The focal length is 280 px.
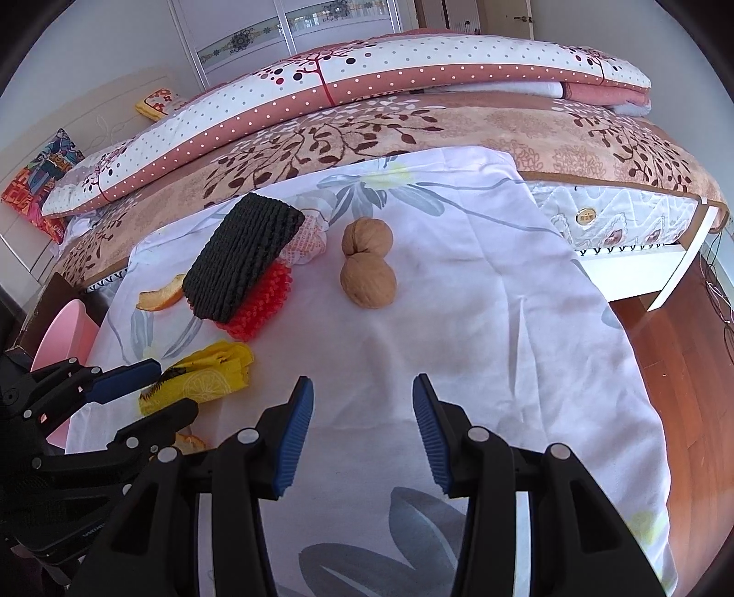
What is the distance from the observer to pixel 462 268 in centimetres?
17.9

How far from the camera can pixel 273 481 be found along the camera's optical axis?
6.4 cm

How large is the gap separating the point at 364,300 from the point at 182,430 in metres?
0.153

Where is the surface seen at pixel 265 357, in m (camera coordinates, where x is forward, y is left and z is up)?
(0.173, 0.064, -0.030)

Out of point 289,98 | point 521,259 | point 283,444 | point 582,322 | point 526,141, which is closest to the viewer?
point 283,444

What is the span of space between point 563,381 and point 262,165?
16.08 inches

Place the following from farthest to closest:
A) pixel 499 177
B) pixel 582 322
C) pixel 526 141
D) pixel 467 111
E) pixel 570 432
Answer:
1. pixel 467 111
2. pixel 526 141
3. pixel 499 177
4. pixel 582 322
5. pixel 570 432

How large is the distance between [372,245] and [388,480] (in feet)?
0.456

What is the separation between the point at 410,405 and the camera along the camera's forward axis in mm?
138

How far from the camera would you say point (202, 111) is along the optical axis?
38.5 cm

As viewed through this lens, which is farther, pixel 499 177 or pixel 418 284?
pixel 499 177

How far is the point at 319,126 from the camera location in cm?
36.0

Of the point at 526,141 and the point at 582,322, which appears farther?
the point at 526,141

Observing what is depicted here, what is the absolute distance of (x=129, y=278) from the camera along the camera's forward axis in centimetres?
27.8

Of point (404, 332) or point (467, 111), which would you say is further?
point (467, 111)

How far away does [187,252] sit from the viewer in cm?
26.8

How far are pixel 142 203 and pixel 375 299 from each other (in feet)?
1.823

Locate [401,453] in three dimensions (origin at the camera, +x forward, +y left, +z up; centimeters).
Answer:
(12.4, -1.8, -6.9)

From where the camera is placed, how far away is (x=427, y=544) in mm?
93

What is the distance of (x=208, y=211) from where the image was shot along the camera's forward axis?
29.6 centimetres

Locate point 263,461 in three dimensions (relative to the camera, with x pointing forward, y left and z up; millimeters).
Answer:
(70, 29, -44)

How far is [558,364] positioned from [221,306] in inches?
8.02

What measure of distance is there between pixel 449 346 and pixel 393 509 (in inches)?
3.61
